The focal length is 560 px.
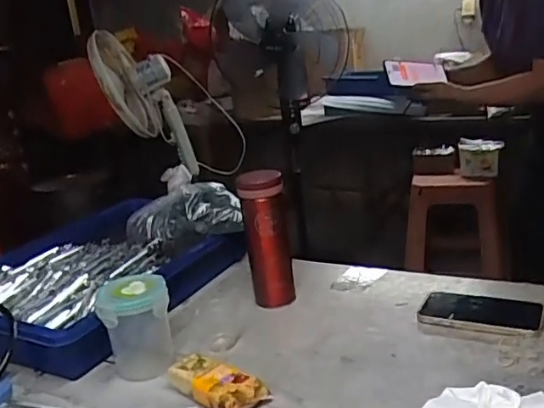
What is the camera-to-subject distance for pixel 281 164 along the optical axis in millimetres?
2173

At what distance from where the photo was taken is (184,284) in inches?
32.15

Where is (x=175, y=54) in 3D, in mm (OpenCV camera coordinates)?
(-367, -572, 2186)

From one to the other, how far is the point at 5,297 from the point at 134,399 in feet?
0.77

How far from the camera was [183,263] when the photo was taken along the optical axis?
0.81m

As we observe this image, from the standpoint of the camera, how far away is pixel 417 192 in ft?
5.86

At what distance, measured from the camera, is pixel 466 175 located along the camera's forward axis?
1695mm

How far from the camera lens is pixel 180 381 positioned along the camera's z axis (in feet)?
1.98

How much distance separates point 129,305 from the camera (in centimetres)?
61.0

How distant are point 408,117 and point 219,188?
109.5 cm

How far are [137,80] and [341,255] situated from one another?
4.250ft

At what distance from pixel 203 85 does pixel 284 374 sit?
172.8 cm

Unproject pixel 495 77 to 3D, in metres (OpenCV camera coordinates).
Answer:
(0.461, -0.261, 1.127)

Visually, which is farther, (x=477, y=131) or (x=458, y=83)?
(x=477, y=131)

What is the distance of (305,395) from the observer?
577 mm

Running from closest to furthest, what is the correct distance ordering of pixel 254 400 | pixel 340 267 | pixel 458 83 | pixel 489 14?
pixel 254 400 < pixel 340 267 < pixel 489 14 < pixel 458 83

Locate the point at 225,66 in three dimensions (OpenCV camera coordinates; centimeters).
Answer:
(-17.4, -52.1, 214.7)

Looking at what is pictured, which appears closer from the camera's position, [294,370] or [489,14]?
[294,370]

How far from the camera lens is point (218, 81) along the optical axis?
7.235ft

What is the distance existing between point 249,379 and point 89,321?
0.625 feet

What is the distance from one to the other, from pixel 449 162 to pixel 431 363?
1.25 meters

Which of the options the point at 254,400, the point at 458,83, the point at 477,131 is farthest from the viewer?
the point at 477,131
